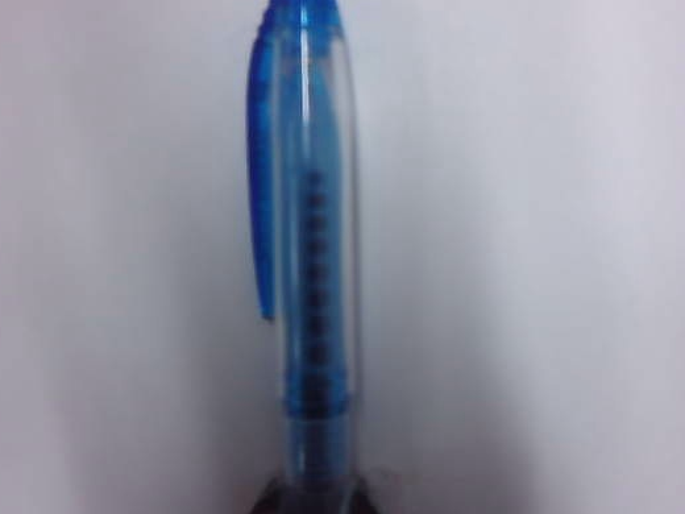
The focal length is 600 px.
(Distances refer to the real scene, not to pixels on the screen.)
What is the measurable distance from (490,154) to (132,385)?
0.231 feet

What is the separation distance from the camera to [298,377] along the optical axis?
96 mm

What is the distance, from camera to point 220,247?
9.8 centimetres

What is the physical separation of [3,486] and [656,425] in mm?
113

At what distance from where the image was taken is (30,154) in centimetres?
9.8

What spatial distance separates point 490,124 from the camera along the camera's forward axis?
0.305 ft

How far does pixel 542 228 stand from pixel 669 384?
34 millimetres

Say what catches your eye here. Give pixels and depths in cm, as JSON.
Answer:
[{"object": "blue pen", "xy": [307, 251], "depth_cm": 9.4}]

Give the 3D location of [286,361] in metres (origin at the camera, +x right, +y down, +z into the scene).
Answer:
(-0.009, 0.017, 0.097)

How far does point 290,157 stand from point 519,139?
0.118 feet

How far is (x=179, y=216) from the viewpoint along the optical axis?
0.10m

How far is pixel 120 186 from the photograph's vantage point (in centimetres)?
9.8

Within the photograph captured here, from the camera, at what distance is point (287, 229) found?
94 mm

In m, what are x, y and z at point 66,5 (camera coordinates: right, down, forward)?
(-0.042, -0.039, 0.095)

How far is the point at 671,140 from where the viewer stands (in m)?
0.09
